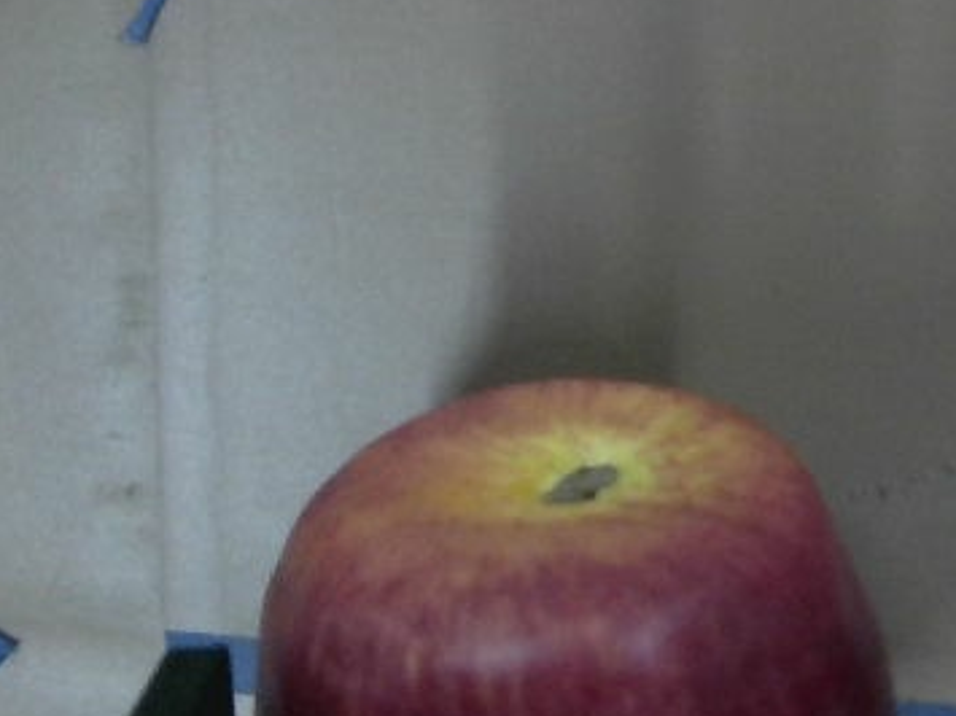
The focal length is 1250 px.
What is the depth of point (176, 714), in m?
0.129
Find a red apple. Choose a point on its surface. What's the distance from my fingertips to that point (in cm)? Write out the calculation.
Where the fingertips would meet: pixel (608, 670), depth ≈ 16.0 cm
Red apple: pixel (572, 631), depth ≈ 12.6 cm
Forward = object depth - fingertip depth = 12.6 - 16.0 = -3.4 cm
Right of the fingertips ≈ -0.6 cm
Down from the fingertips ≈ -1.6 cm
Distance = sqrt(forward^2 + right^2 + down^2) = sqrt((-3.4)^2 + (-0.6)^2 + (-1.6)^2) = 3.8 cm
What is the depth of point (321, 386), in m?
0.189
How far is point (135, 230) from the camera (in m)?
0.188
